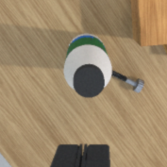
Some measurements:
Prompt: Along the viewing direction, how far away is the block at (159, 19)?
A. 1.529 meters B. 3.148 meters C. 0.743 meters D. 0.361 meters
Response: D.

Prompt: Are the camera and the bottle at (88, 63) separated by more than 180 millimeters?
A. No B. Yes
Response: B.

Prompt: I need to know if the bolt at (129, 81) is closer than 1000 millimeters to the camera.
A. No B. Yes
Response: B.

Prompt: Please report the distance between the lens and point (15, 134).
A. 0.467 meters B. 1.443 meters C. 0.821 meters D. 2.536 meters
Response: A.

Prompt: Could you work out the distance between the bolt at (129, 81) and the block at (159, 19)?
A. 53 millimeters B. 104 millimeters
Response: B.

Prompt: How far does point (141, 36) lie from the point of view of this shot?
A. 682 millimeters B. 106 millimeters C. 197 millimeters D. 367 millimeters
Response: D.

